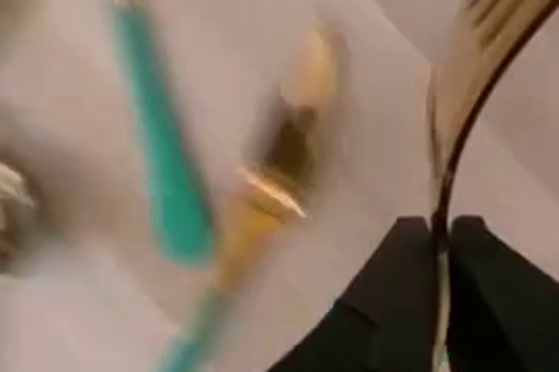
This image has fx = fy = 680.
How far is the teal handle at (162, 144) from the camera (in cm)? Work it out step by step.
Physical size ≈ 10.3 cm
Opposite edges: (130, 4), (190, 261)
Apparent size = √((190 - 130)² + (261 - 4)²) = 264 px
Depth = focal length × physical size / apparent size = 680 × 10.3 / 264 = 26.5 cm
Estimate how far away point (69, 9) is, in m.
0.263
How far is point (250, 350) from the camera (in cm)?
26.7
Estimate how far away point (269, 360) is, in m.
0.266
